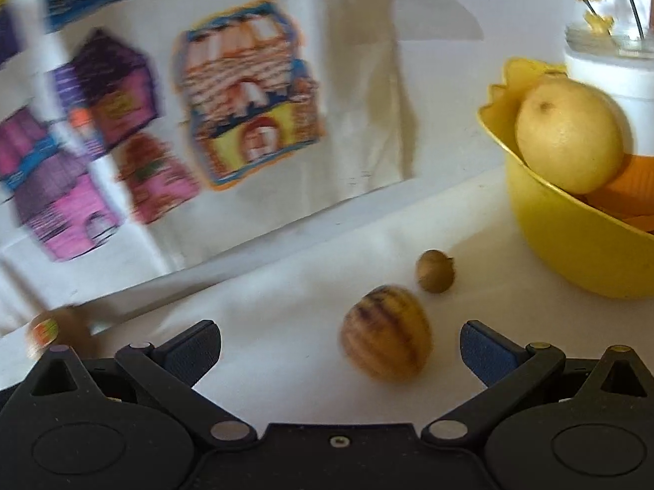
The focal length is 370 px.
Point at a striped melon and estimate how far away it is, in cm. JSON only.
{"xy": [387, 332], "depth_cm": 17.7}
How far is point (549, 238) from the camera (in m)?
0.198
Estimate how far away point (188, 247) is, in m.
0.243
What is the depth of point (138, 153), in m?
0.192
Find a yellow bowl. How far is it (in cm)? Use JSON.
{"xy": [600, 250], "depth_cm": 16.2}
